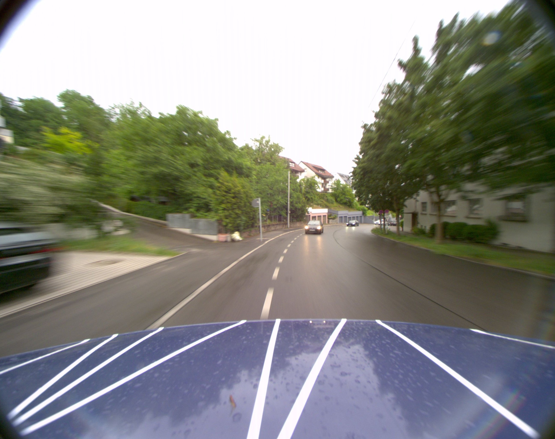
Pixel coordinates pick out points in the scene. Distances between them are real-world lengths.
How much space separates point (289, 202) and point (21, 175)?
24540 millimetres

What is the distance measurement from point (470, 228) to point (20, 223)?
74.6 ft

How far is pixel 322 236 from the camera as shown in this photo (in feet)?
58.4

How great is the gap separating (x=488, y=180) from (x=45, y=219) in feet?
53.6

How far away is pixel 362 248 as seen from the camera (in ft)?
37.4

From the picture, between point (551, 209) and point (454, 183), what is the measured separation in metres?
4.34

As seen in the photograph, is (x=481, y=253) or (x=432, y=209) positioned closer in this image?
(x=481, y=253)

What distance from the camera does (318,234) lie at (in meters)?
20.4

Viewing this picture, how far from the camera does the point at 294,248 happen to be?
10843mm

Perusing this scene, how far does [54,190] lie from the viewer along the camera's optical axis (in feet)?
27.1

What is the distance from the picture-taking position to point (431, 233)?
59.2 ft

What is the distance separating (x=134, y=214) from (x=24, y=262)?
55.0 ft

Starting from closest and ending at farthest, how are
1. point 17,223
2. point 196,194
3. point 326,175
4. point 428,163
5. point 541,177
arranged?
point 541,177 → point 17,223 → point 428,163 → point 196,194 → point 326,175

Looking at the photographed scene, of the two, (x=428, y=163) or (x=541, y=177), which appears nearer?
(x=541, y=177)

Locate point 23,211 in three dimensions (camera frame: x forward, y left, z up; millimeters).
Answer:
(7173, 9394, 392)

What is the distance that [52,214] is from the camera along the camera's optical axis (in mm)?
6977

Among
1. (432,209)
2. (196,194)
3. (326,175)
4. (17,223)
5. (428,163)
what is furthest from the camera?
(326,175)

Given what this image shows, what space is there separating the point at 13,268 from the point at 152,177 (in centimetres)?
1192

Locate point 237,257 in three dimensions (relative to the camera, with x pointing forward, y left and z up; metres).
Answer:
(8.37, 1.78, -1.55)

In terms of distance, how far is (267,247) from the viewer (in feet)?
38.2

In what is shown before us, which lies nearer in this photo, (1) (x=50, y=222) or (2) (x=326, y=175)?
(1) (x=50, y=222)

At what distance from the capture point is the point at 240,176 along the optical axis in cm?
2039

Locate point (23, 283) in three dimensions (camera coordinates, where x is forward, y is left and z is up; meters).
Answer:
(3.39, 4.44, -1.07)
